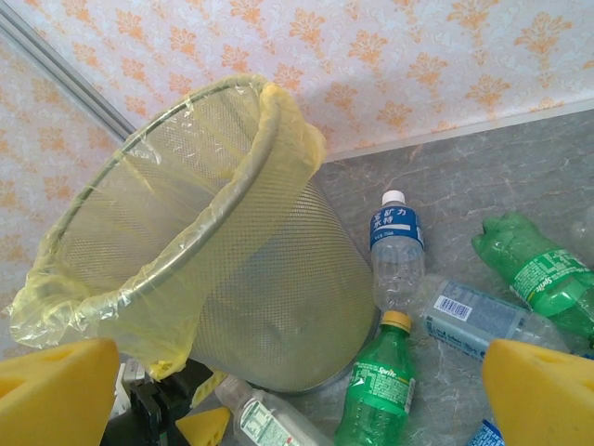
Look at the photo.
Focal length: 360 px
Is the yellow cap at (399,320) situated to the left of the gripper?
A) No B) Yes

A

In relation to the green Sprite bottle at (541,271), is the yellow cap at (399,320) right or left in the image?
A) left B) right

A

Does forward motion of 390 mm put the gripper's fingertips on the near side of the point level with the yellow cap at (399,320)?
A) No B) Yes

A

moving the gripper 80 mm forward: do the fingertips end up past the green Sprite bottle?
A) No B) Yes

A

